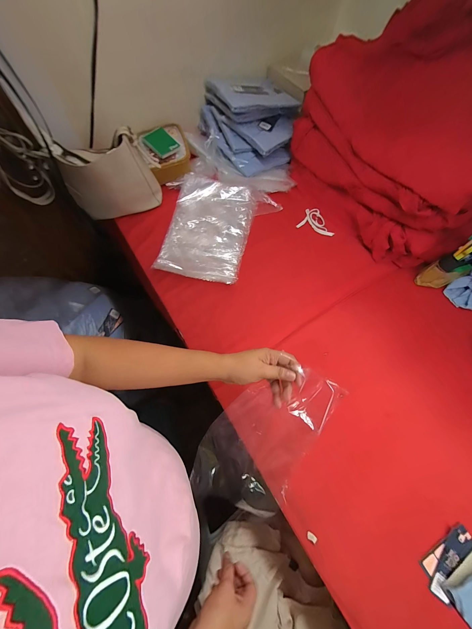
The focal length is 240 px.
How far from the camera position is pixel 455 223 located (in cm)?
60.5

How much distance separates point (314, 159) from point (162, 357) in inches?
30.43

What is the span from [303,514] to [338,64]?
45.52 inches

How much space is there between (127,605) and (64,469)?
110 millimetres

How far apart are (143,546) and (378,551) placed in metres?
0.517

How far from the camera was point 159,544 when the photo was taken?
24.4 cm

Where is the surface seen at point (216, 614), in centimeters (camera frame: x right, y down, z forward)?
(-3.0, 44.8, 35.7)

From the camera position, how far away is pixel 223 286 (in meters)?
0.666

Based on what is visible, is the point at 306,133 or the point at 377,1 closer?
the point at 306,133

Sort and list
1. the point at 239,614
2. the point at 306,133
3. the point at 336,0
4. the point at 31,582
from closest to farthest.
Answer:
the point at 31,582 < the point at 239,614 < the point at 306,133 < the point at 336,0

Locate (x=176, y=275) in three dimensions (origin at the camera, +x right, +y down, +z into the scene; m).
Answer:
(-0.166, -0.109, 0.667)

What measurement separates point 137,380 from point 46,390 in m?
0.170

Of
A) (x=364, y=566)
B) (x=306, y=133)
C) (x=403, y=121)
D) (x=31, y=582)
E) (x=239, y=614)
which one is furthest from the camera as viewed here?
(x=306, y=133)

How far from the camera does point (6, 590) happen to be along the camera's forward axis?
0.137 m

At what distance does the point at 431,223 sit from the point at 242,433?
2.256ft

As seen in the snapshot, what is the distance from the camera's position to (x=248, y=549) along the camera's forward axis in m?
0.609

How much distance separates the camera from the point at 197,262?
0.696 metres

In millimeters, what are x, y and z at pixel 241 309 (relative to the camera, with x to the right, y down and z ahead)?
(14, -14, 655)

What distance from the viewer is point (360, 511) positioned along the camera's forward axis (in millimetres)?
484

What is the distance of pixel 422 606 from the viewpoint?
17.66 inches

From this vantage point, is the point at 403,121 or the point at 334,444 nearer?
the point at 334,444

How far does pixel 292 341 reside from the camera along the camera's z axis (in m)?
0.628
